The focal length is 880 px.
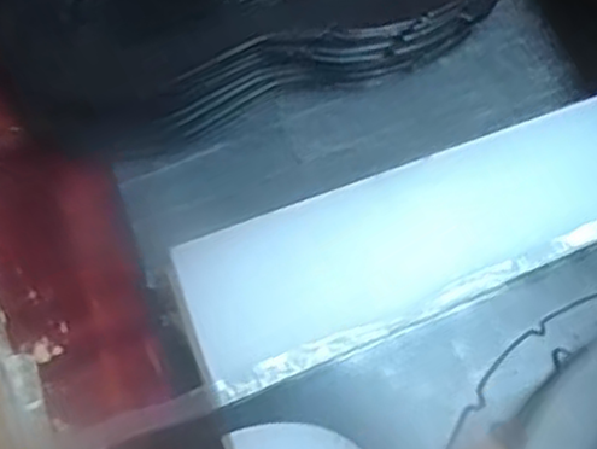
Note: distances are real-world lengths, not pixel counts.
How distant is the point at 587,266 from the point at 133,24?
0.688 ft

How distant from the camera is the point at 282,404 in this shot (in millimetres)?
310

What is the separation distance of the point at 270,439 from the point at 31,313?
13.4 cm

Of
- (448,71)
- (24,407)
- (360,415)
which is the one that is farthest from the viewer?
(448,71)

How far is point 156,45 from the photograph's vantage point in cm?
36.3

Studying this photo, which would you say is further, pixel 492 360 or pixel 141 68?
pixel 141 68

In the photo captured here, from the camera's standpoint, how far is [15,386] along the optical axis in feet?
1.176

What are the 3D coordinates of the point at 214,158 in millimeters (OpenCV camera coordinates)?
(-37, -29, 386)

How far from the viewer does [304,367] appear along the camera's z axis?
0.313 metres

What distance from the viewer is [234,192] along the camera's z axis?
0.386 metres

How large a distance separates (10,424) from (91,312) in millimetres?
55

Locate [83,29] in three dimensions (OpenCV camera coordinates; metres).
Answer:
(-0.090, -0.082, 0.374)

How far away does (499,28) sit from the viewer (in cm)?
40.1

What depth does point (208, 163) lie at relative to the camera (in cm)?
38.6

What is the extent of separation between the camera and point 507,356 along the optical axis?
315mm

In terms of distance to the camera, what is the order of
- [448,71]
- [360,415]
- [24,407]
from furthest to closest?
[448,71]
[24,407]
[360,415]

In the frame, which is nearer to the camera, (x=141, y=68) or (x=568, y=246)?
(x=568, y=246)

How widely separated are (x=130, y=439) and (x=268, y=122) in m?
0.144

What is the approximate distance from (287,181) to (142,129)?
0.214 ft

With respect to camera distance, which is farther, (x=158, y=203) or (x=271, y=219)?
(x=158, y=203)

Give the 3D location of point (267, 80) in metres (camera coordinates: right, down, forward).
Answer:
(-0.013, -0.062, 0.377)

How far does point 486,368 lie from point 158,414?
4.65 inches

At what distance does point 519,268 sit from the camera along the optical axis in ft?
1.062
